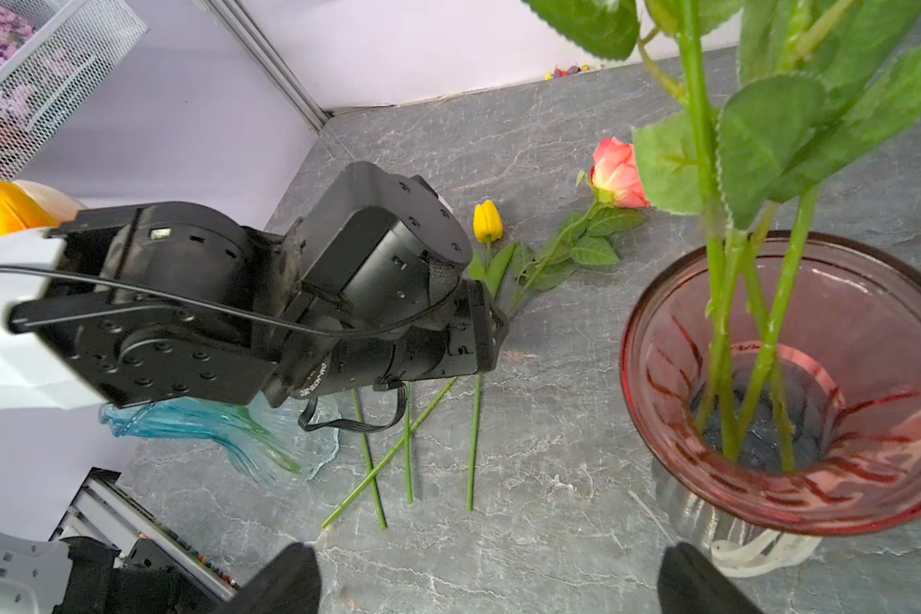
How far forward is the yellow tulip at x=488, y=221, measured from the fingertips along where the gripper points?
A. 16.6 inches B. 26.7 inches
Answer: A
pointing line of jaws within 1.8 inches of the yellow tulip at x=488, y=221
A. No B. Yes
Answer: B
